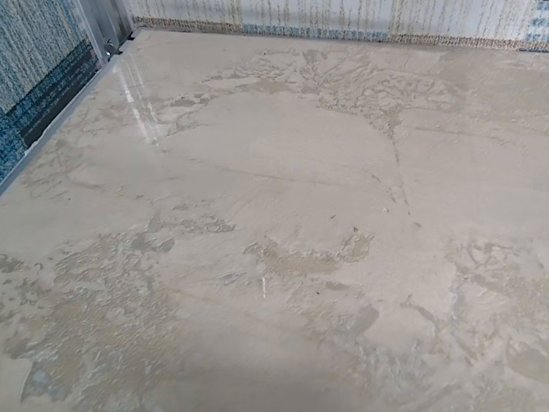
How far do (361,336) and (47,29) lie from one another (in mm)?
398

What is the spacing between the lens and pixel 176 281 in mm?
209

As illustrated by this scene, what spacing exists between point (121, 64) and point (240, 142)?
163 millimetres

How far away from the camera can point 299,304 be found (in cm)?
19.3

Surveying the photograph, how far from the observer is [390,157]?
261 mm

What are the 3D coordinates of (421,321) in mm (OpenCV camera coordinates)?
(74, 54, 180)

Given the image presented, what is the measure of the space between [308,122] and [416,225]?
11.8cm

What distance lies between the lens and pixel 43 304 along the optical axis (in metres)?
0.208

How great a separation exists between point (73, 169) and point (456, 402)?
27.1cm

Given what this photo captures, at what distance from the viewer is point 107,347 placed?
0.188 meters

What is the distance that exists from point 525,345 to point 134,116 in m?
0.301

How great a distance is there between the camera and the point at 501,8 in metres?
0.357

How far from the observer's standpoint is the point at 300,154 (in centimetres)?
26.9

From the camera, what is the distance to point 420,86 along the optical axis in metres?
0.314

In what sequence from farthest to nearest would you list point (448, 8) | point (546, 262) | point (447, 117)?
point (448, 8)
point (447, 117)
point (546, 262)

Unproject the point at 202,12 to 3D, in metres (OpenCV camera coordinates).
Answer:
(-0.072, -0.187, 0.414)

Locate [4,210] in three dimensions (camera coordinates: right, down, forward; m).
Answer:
(-0.169, 0.004, 0.256)

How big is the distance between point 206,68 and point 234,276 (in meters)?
0.214

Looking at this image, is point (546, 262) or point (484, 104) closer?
point (546, 262)

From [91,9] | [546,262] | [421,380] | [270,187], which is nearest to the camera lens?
[421,380]

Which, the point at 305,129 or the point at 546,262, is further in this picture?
the point at 305,129

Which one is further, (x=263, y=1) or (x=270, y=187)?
(x=263, y=1)

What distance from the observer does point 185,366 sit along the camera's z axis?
0.584 ft
